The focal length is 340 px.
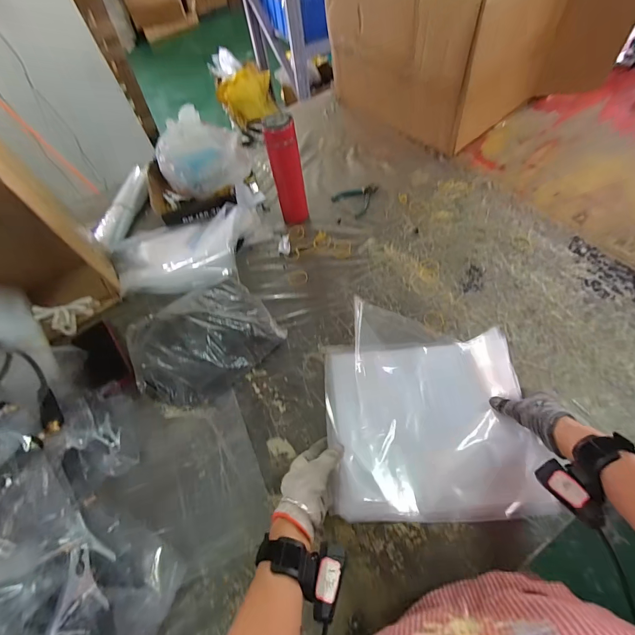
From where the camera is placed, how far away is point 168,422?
577 mm

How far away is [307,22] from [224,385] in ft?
8.098

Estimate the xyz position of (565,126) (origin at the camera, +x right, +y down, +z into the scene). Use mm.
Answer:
(696, -537, 946)

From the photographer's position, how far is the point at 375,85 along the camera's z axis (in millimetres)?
929

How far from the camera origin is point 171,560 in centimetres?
47.3

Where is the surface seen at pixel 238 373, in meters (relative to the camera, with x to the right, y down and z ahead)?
(-0.146, 0.103, 0.619)

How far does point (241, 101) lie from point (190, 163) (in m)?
1.714

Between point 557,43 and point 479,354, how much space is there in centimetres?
95.3

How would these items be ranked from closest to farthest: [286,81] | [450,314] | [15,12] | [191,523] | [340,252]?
[191,523] < [450,314] < [340,252] < [15,12] < [286,81]

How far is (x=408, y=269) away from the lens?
0.715m

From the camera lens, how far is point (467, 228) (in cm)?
75.7

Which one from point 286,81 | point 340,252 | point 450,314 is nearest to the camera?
point 450,314

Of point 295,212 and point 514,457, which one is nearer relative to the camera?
point 514,457

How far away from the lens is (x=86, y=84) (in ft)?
3.915

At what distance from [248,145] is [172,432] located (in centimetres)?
83.4

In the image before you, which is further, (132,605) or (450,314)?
(450,314)

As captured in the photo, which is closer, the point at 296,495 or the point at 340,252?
the point at 296,495

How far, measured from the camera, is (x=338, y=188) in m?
0.882

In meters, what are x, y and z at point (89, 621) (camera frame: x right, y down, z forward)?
(-0.277, 0.369, 0.410)

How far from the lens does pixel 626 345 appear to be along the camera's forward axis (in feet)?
1.909

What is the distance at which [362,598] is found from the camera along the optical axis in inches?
17.21

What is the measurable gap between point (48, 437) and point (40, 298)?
0.476 meters

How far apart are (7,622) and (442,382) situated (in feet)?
2.078
